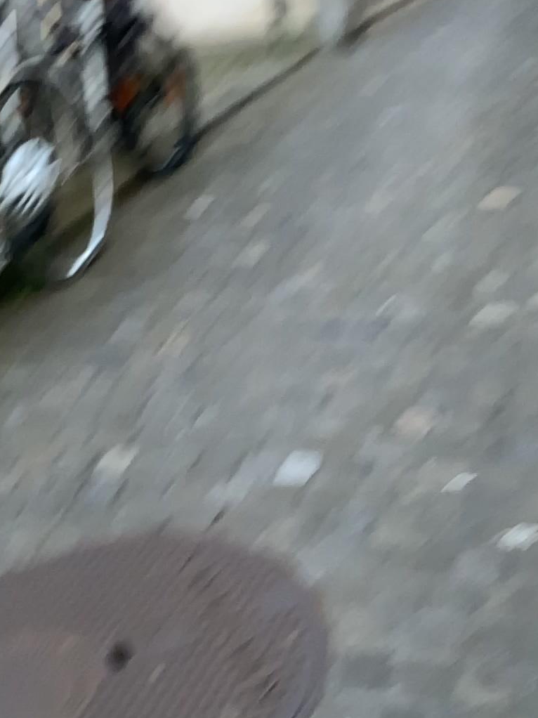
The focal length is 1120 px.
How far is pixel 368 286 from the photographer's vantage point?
3.47 metres

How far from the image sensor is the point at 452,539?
2229 mm

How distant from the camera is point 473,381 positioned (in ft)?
9.29

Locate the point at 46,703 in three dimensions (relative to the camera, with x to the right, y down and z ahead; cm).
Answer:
(-37, 58, 193)

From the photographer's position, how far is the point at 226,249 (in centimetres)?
393

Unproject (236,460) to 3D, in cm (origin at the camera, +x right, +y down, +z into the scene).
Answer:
(-7, 23, 260)

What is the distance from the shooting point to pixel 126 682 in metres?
1.97

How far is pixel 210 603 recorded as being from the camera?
84.5 inches

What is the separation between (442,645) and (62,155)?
2.30 meters

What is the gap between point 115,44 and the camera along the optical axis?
4.56m

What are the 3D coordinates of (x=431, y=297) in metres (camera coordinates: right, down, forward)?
(0.48, -0.18, 3.34)

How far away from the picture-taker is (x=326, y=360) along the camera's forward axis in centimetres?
304

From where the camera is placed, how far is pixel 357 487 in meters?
2.44
